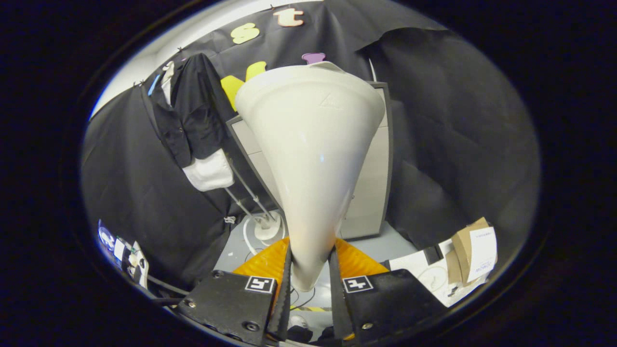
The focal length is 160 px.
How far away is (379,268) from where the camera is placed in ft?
0.252

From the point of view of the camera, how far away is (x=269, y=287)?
0.184ft

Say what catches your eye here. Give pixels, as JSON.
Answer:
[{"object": "dark shirt", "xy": [193, 115]}]

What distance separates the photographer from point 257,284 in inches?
2.25

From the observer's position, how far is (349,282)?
0.061 metres

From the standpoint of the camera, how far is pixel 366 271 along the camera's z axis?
76 millimetres

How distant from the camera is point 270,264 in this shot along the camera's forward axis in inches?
3.41
